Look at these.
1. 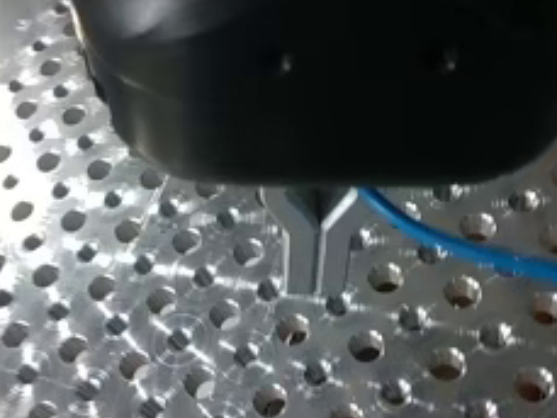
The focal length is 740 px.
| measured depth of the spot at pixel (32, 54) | 27.7cm |
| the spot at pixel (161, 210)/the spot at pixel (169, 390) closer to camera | the spot at pixel (169, 390) |
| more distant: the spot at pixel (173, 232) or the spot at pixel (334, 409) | the spot at pixel (173, 232) |
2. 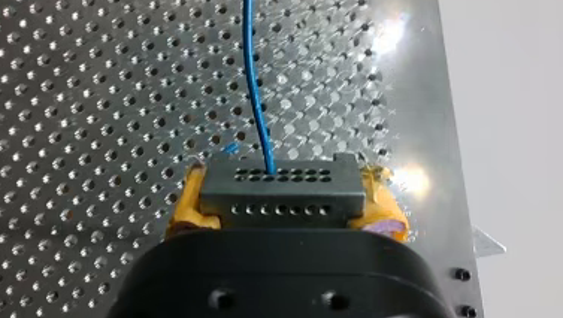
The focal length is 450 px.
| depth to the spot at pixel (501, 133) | 38.7cm |
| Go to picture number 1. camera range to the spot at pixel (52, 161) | 24.7cm |
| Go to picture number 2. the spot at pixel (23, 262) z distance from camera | 35.0cm |
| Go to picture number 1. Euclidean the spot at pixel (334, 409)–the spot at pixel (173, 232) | 7.3cm |
